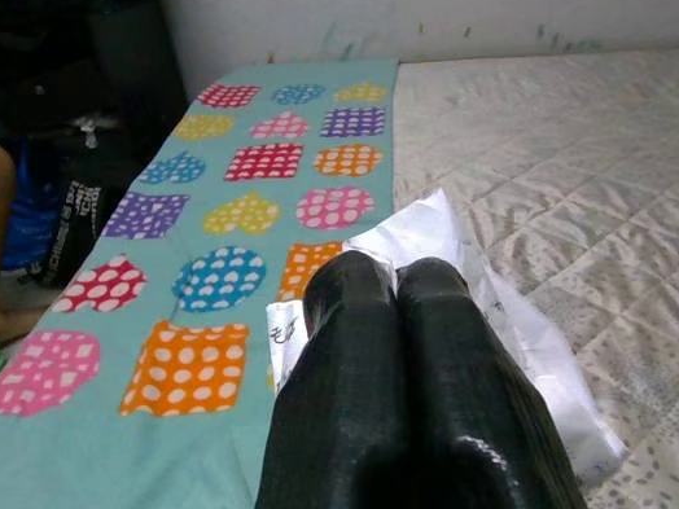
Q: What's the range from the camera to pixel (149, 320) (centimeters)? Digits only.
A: 65.9
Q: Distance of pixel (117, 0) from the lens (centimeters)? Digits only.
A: 104.9
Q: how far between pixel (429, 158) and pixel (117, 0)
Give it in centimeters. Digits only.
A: 69.0
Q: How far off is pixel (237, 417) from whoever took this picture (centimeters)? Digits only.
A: 52.7
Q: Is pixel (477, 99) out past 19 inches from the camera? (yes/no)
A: Yes.
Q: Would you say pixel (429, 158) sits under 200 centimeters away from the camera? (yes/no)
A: Yes.
